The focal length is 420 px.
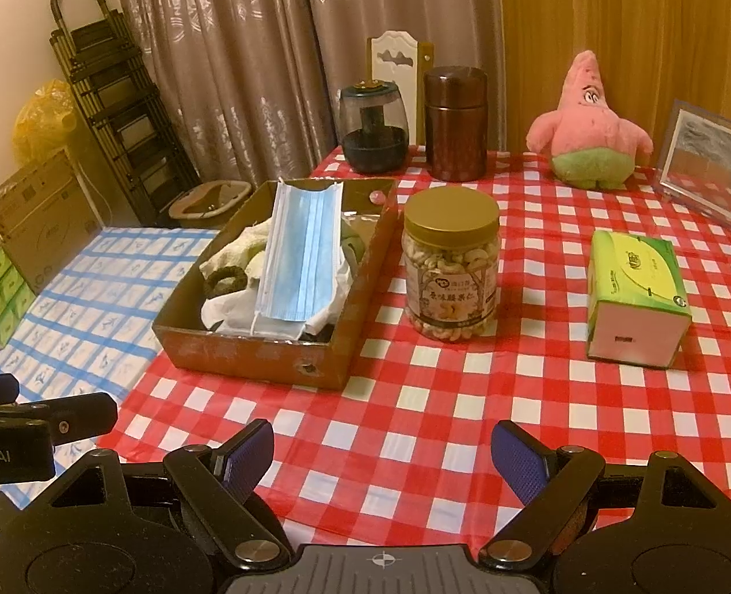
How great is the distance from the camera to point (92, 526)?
5.2 cm

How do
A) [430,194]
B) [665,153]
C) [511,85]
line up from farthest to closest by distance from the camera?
[511,85], [665,153], [430,194]

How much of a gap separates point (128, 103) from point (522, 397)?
2295 millimetres

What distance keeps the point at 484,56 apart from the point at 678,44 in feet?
3.183

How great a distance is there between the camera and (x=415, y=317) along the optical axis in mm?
449

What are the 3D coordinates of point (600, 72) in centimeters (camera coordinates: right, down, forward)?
(41.5, -41.4, 61.5)

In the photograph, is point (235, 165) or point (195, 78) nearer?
point (195, 78)

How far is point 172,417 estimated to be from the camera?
15.92 inches

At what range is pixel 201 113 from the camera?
1.962 m

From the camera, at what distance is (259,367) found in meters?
0.412

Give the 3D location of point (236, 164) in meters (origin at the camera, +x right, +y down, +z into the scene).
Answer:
(-0.668, -0.686, 2.085)

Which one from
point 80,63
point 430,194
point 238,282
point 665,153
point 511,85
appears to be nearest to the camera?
point 430,194

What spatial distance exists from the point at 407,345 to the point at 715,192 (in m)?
0.574

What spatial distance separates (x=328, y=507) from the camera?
314 mm

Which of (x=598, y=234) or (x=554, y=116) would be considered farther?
(x=554, y=116)

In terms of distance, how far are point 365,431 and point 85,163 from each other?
6.392 feet

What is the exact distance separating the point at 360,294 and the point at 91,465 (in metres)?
0.387

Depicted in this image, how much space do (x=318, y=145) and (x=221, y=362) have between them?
1572mm

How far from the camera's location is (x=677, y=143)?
547mm

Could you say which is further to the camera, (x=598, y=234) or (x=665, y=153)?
(x=665, y=153)

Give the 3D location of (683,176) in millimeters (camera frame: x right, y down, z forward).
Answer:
(528, -213, 556)

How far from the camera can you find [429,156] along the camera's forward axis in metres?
0.724

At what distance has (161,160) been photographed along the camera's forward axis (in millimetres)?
2102
